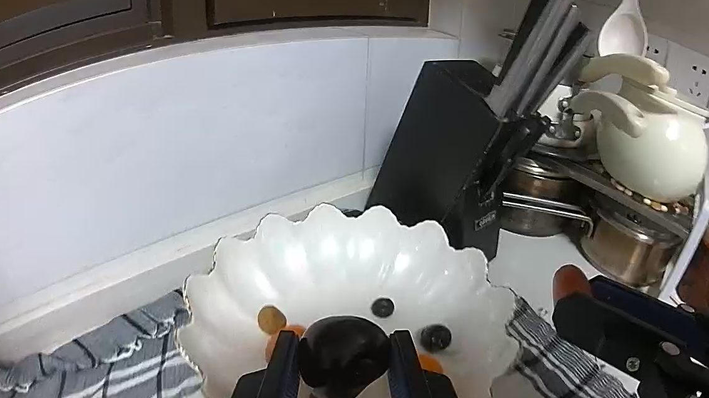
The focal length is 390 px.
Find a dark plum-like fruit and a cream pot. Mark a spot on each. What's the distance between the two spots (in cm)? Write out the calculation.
Dark plum-like fruit: pixel (342, 353), depth ≈ 10.8 cm
Cream pot: pixel (652, 141), depth ≈ 30.7 cm
Difference across the image ≈ 36.4 cm
Depth difference = 30.7 - 10.8 = 19.9 cm
Total distance = sqrt(difference across the image^2 + depth difference^2) = sqrt(36.4^2 + 19.9^2) = 41.5 cm
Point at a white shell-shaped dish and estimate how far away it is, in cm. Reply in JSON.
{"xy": [332, 262], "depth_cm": 41.6}
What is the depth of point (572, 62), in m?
0.286
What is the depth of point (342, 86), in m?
0.434
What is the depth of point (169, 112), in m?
0.323
